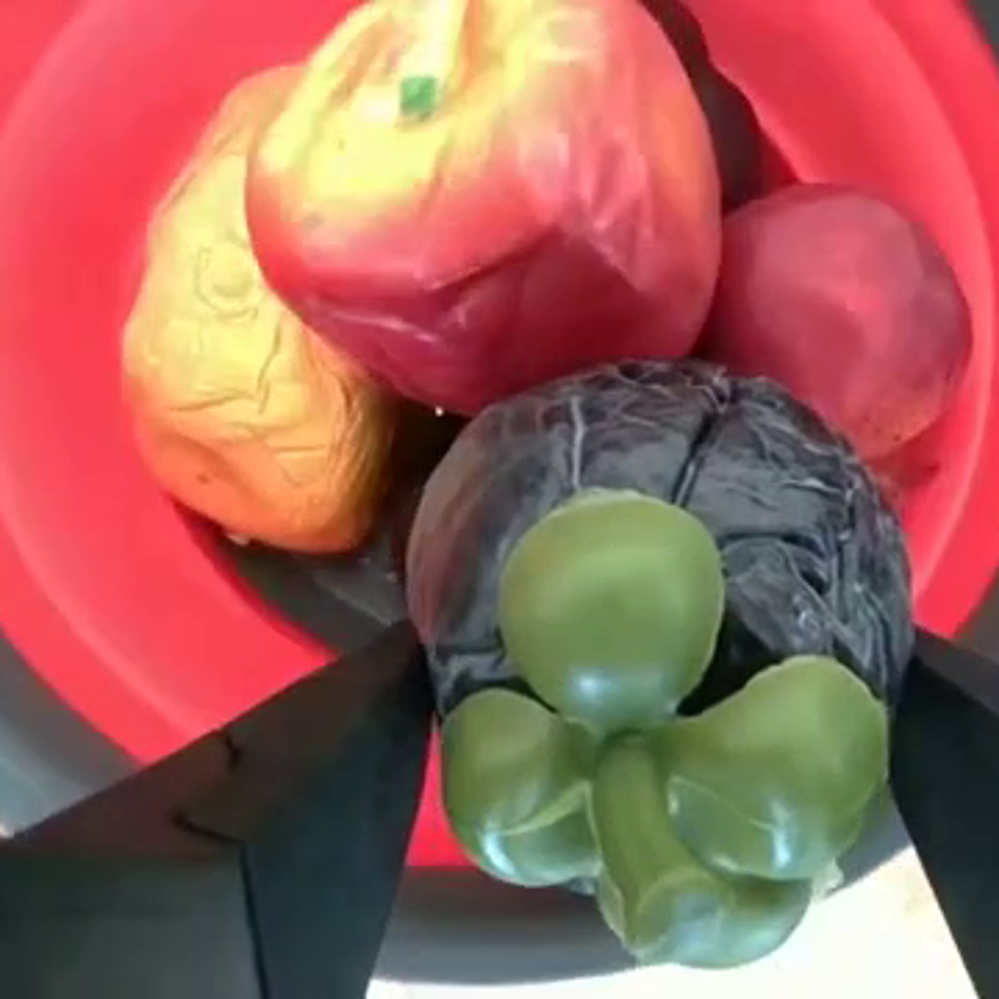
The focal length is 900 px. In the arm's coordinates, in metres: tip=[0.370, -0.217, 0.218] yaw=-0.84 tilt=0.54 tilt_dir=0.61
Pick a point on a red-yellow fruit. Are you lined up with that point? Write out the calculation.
Red-yellow fruit: pixel (487, 181)
Going straight down, the gripper lands at: (657, 657)
Offset right in the picture ≈ -0.021 m
Offset up in the picture ≈ 0.050 m
Picture right, in the arm's axes = (cos(yaw), sin(yaw)) = (cos(-0.84), sin(-0.84)) = (0.667, -0.745)
Picture up, in the arm's axes = (-sin(yaw), cos(yaw)) = (0.745, 0.667)
Move = offset right * picture right + offset up * picture up = -0.021 * (0.667, -0.745) + 0.050 * (0.745, 0.667) = (0.023, 0.049) m
Goal = tip + move = (0.370, -0.217) + (0.023, 0.049) = (0.393, -0.168) m
Length of the move = sqrt(0.023^2 + 0.049^2) = 0.054 m
Lined up (within 0.02 m)? 0.054 >= 0.02, so no
